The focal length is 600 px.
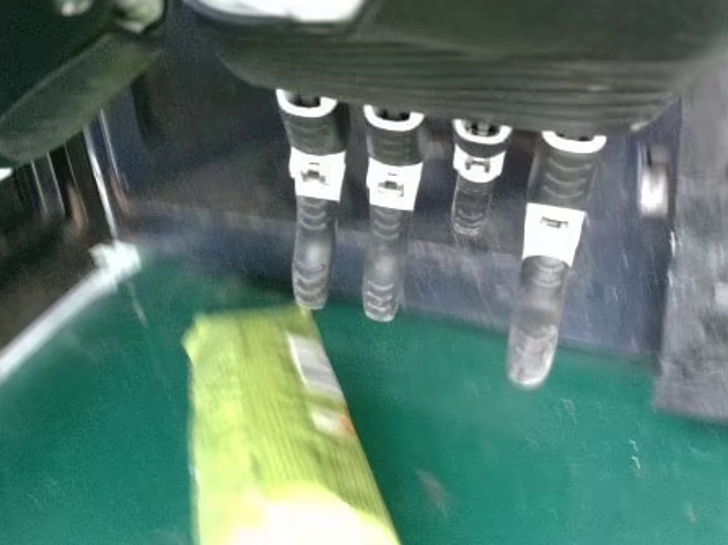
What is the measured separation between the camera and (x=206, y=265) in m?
0.348

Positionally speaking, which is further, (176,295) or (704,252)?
(176,295)

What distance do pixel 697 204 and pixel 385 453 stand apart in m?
0.141

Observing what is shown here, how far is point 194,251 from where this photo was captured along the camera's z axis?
347 mm

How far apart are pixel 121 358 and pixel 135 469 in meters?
0.078

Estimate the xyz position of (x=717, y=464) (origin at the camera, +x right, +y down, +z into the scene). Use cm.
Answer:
(12.7, 7.3, 18.7)

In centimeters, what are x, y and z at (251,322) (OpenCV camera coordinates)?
(-4.3, 2.0, 22.8)

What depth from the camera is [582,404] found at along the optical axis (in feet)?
0.743

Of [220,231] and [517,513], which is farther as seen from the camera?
[220,231]

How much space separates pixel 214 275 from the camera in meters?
0.342

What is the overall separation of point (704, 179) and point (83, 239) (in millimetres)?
331

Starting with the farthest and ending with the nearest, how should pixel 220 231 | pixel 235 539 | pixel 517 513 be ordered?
pixel 220 231
pixel 517 513
pixel 235 539

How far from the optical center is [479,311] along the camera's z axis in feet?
0.876

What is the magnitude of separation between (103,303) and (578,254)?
0.260 m

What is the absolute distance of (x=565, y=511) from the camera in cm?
18.4

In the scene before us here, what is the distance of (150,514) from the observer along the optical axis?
0.201 meters

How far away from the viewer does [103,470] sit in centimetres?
22.1

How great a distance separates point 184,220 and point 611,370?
243mm

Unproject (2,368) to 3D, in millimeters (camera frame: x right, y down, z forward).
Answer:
(-194, 53, 283)

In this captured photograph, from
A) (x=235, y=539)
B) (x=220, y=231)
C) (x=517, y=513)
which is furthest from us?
(x=220, y=231)

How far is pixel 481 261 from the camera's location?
254 millimetres

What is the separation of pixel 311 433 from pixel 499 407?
9.3cm

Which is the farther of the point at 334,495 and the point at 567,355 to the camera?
the point at 567,355
